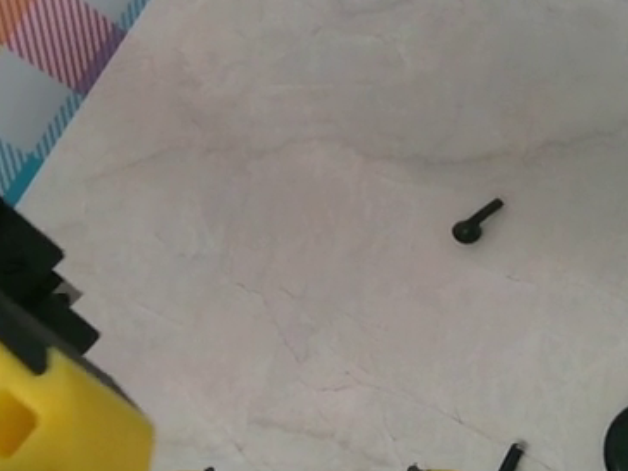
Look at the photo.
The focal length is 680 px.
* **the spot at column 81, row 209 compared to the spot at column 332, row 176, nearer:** The spot at column 332, row 176
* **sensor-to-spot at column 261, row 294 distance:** 462 mm
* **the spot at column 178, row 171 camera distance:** 566 mm
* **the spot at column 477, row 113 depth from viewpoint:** 416 mm
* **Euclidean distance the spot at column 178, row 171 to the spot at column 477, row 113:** 261 mm
